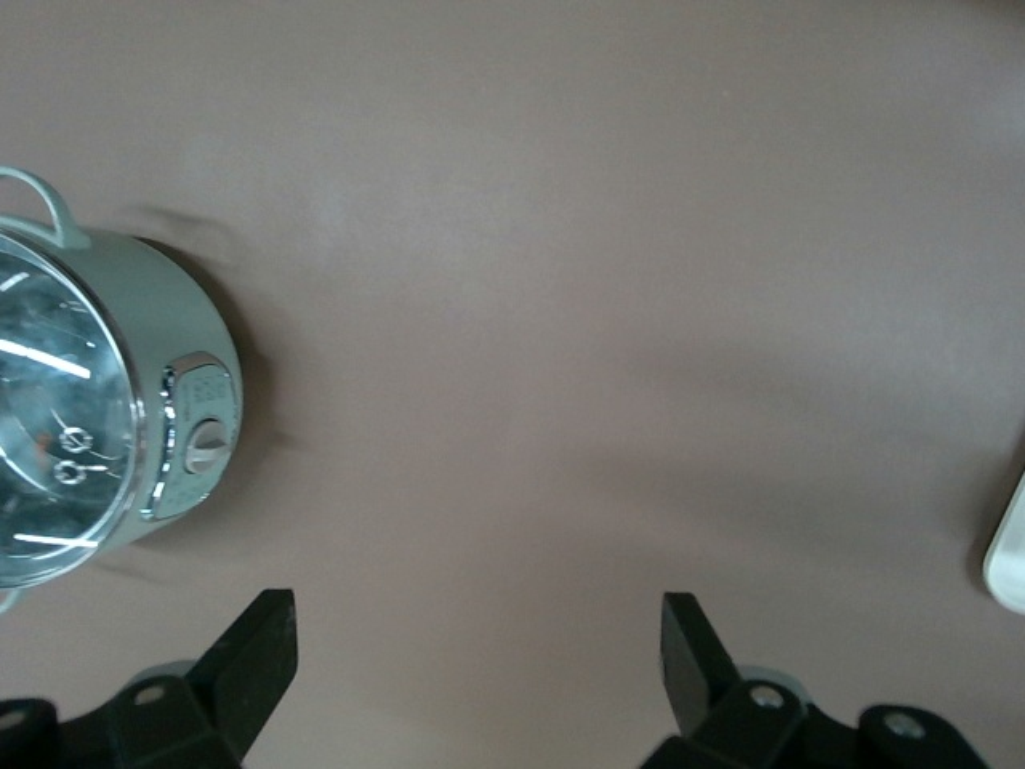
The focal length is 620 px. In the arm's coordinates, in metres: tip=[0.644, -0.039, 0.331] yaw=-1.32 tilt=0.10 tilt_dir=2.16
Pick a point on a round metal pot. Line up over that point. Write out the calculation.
Round metal pot: pixel (96, 417)
Going straight down, the gripper lands at: (543, 418)
Offset right in the image ≈ -0.335 m
Offset up in the image ≈ 0.014 m
Image right, in the arm's axes = (cos(yaw), sin(yaw)) = (cos(-1.32), sin(-1.32)) = (0.248, -0.969)
Image up, in the arm's axes = (-sin(yaw), cos(yaw)) = (0.969, 0.248)
Move = offset right * image right + offset up * image up = -0.335 * (0.248, -0.969) + 0.014 * (0.969, 0.248) = (-0.070, 0.328) m
Goal = tip + move = (0.644, -0.039) + (-0.070, 0.328) = (0.574, 0.289) m
Distance to move = sqrt((-0.070)^2 + 0.328^2) = 0.335 m
Already lined up (within 0.02 m)? 0.335 >= 0.02, so no
